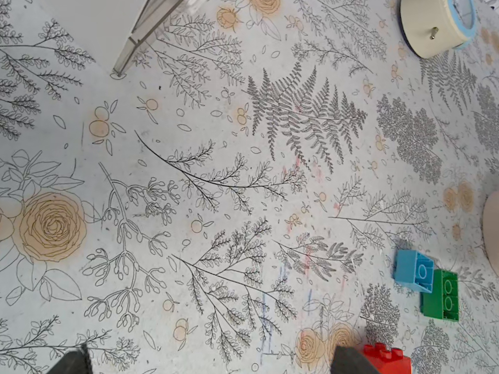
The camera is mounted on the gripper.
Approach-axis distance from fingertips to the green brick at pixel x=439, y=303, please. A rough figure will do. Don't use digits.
nineteen centimetres
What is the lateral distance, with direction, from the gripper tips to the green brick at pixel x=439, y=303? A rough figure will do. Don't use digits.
twenty-four centimetres to the right
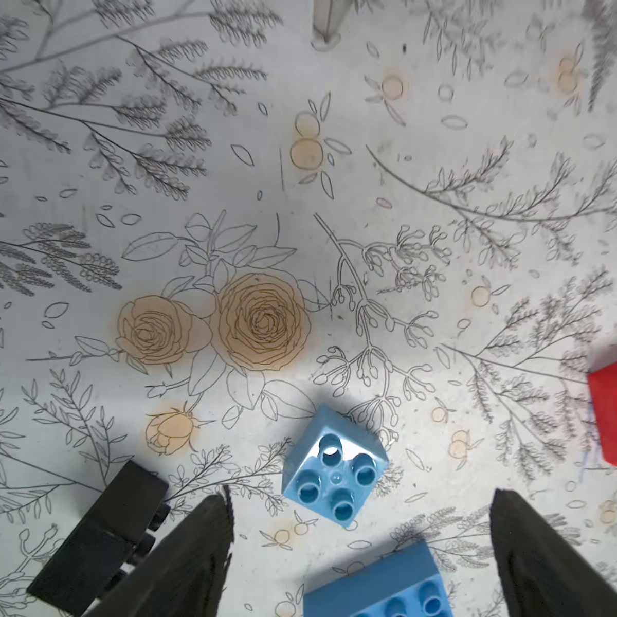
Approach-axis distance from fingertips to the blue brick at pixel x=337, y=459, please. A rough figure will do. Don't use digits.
three centimetres
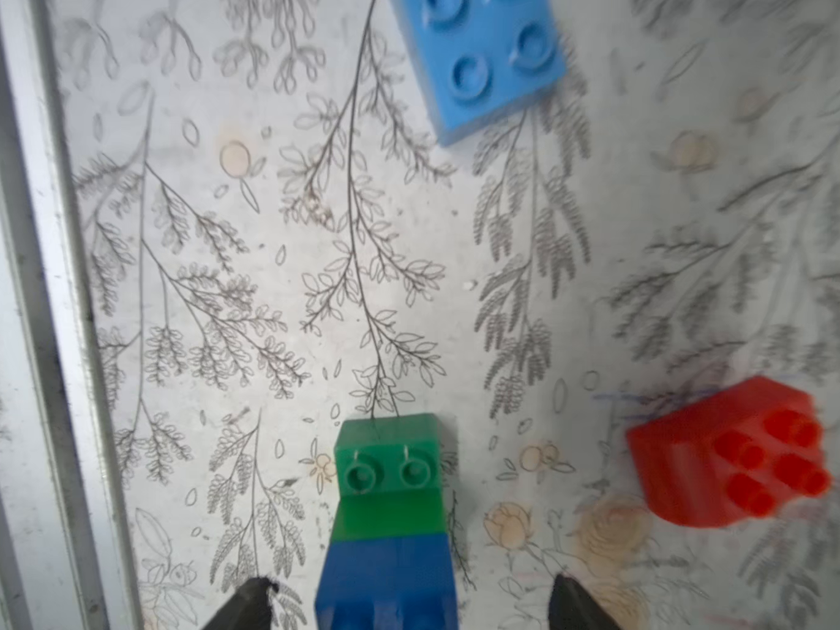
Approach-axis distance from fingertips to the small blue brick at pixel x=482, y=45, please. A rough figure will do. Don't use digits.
six centimetres
